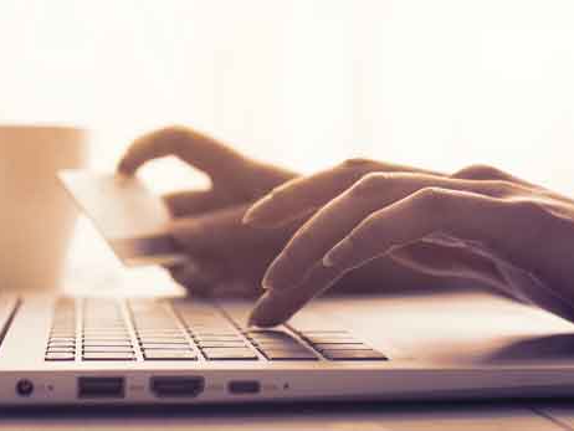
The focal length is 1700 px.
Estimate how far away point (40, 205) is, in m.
1.06
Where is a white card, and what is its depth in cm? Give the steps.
Location: (123, 216)
Edges: (65, 170), (178, 260)
Apparent size = sqrt((178 - 65)**2 + (260 - 170)**2) = 144 px
True size ~ 8.4 cm
Distance from the camera = focal length * true size / apparent size = 1700 * 8.4 / 144 = 99.2 cm
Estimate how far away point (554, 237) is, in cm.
67.6
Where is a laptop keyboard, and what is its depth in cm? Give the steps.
Location: (190, 333)
Edges: (54, 326), (387, 357)
Apparent size = sqrt((387 - 54)**2 + (357 - 326)**2) = 334 px
True size ~ 13.6 cm
Distance from the camera = focal length * true size / apparent size = 1700 * 13.6 / 334 = 69.2 cm
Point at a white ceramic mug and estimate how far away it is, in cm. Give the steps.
Location: (19, 199)
Edges: (10, 124), (29, 291)
Apparent size = sqrt((29 - 10)**2 + (291 - 124)**2) = 168 px
True size ~ 10.5 cm
Distance from the camera = focal length * true size / apparent size = 1700 * 10.5 / 168 = 106.2 cm
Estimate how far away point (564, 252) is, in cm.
67.7
